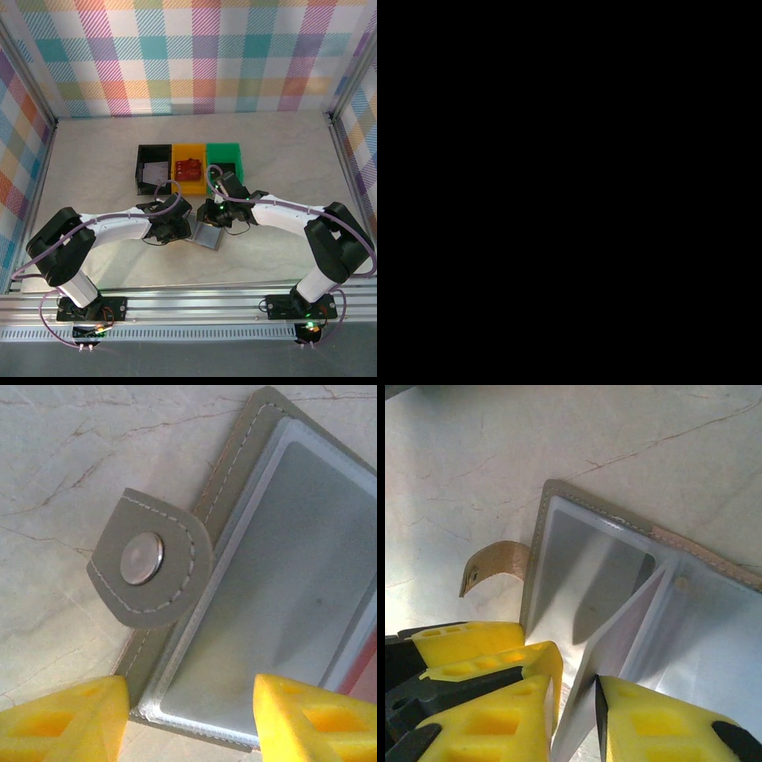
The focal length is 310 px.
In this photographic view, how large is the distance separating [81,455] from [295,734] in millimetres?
79

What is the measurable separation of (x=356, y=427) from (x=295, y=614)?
6.3 cm

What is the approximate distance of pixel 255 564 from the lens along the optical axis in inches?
3.50

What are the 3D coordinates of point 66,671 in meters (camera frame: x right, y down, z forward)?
(-0.035, 0.028, 0.087)

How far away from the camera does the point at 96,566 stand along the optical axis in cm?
6.5

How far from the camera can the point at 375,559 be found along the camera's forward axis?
101 millimetres

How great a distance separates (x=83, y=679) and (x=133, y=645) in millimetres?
17

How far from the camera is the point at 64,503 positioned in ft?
0.254

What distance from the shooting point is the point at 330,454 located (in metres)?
0.090

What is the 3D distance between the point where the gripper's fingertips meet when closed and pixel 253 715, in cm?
2.6

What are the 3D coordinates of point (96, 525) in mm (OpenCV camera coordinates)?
(-24, -13, 81)

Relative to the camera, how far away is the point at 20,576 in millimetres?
78

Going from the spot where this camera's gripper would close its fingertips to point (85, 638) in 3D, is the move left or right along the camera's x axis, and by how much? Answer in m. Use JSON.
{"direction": "left", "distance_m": 0.029}

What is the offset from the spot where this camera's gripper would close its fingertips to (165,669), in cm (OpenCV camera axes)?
(-0.7, -0.8, -0.4)

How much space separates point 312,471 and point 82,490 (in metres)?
0.064

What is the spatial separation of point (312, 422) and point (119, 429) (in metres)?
0.057

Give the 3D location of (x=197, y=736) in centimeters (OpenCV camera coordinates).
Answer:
(0.3, 5.3, 9.9)

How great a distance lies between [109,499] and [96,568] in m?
0.024

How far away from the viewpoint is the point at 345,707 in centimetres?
6.9

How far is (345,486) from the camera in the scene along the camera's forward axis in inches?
3.60

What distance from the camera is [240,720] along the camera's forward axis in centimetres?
10.0

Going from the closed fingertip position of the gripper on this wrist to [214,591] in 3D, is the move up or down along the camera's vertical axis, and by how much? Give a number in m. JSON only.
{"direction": "up", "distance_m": 0.030}
